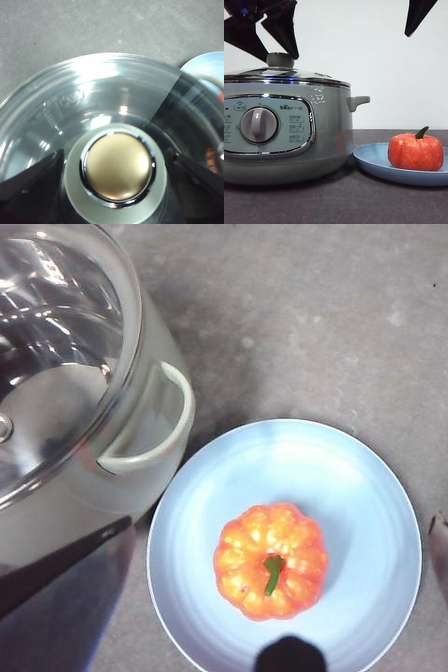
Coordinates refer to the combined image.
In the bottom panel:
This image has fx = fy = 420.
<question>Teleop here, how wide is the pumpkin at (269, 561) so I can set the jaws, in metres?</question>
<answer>0.076 m.</answer>
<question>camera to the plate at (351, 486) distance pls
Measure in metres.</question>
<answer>0.344 m.</answer>
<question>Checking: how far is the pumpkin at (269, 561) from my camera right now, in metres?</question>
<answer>0.271 m.</answer>
